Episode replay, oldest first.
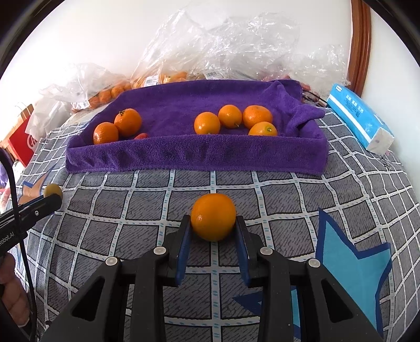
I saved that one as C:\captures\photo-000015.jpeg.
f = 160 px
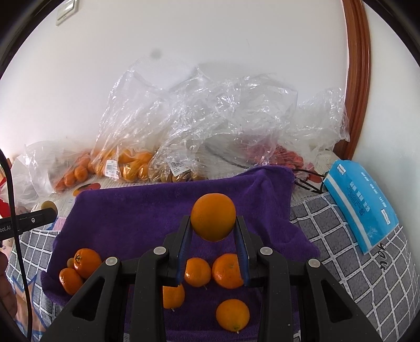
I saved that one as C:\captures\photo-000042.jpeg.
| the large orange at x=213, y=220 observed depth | 10.2 centimetres. |
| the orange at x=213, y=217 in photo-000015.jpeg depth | 10.2 centimetres. |
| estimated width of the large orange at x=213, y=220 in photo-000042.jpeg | 3.1 centimetres. |
